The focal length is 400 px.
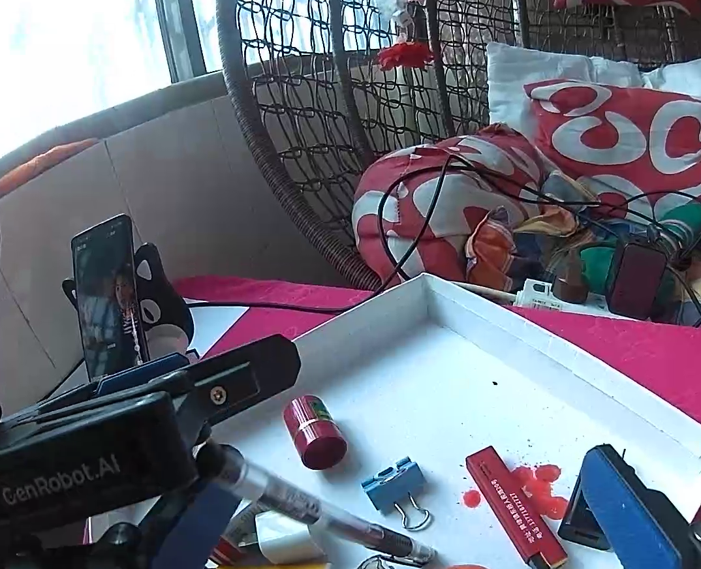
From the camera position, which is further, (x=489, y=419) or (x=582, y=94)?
(x=582, y=94)

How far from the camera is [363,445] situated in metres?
0.237

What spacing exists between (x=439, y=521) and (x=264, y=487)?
0.412 ft

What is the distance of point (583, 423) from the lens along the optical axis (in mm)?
199

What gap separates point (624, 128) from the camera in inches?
20.33

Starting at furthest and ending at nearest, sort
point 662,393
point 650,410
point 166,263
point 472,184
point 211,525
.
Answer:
point 166,263
point 472,184
point 662,393
point 650,410
point 211,525

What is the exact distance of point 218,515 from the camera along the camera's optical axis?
0.087 m

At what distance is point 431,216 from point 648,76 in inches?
25.45

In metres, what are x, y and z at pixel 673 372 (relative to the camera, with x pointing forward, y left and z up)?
(0.206, -0.220, -0.056)

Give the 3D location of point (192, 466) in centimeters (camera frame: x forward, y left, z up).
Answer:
(6.9, 3.3, -3.5)

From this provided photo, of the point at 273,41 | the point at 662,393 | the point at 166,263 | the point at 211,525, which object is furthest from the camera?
the point at 166,263

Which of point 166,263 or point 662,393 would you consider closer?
point 662,393

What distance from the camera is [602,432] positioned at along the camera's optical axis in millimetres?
188

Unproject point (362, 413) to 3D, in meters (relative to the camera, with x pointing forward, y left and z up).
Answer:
(0.261, -0.007, -0.086)

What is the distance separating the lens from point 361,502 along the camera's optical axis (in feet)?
0.664

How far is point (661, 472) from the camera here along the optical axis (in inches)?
5.86

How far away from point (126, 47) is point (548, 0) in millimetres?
846

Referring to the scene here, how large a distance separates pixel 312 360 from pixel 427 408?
0.092 meters

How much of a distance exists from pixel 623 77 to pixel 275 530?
34.66 inches

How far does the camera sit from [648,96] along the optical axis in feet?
1.633

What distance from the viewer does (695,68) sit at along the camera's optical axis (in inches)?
18.54

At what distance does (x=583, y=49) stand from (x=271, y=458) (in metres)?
0.916

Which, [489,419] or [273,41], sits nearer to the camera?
[489,419]
